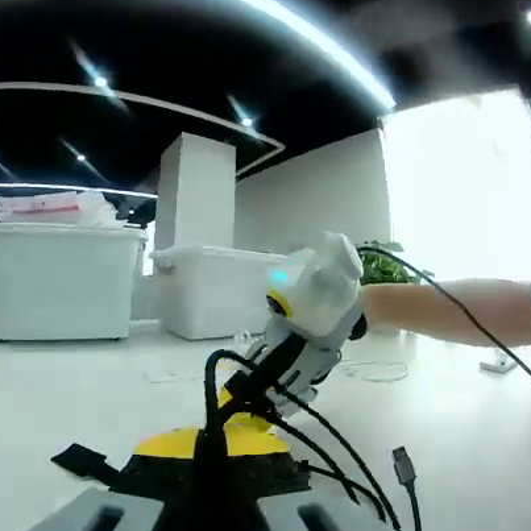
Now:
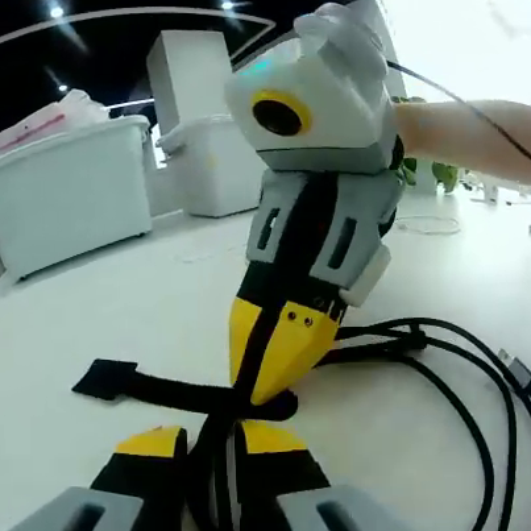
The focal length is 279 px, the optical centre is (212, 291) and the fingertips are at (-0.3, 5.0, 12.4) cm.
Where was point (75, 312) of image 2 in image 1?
[51, 397]
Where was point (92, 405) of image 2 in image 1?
[67, 476]
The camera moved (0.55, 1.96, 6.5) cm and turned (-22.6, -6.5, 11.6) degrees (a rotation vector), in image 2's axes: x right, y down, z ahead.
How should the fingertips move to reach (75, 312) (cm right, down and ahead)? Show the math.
Same point in image 1: (51, 397)
Lens distortion: too large to triangulate
Depth ≈ 29.4 cm
Right of the camera ≈ -15.9 cm
Down from the camera ≈ 2.5 cm
Offset = (right, down, depth) - fingertips = (-15.9, 2.5, 29.4) - (-0.3, 5.0, 12.4) = (-15.6, -2.5, 17.0) cm
Is that point where the fingertips would close? no
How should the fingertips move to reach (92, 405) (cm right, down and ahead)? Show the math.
Same point in image 1: (67, 476)
Lens distortion: too large to triangulate
Depth ≈ 15.6 cm
Right of the camera ≈ -7.7 cm
Down from the camera ≈ 7.3 cm
Offset = (right, down, depth) - fingertips = (-7.7, 7.3, 15.6) - (-0.3, 5.0, 12.4) = (-7.4, 2.3, 3.2) cm
Is that point where the fingertips would close? no
